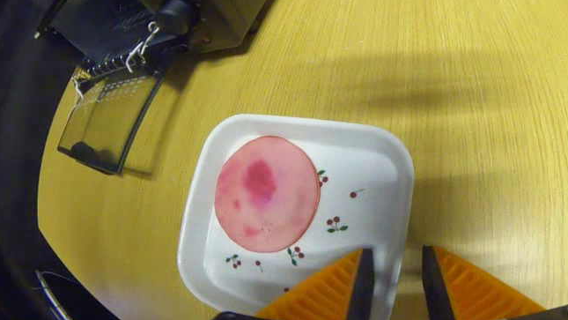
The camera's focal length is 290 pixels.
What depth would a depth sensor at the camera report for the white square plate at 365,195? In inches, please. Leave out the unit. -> 7
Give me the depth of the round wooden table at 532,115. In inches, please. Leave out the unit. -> 5
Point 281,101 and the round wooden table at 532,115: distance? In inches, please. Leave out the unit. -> 8
